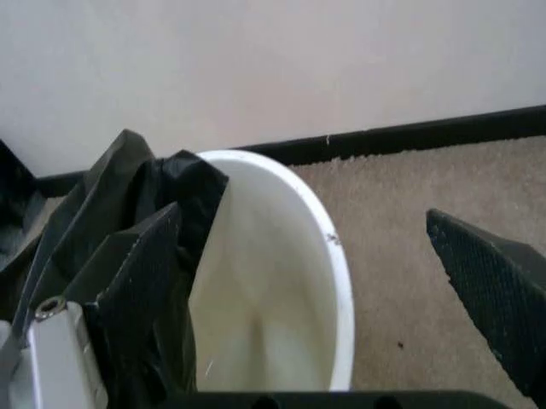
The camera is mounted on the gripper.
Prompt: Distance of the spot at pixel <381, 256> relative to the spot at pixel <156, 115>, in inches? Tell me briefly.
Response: From the spot at pixel <156, 115> to the spot at pixel <381, 256> it is 20.0 in.

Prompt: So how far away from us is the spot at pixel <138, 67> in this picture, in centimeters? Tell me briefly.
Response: In camera coordinates, the spot at pixel <138, 67> has a depth of 53.7 cm.

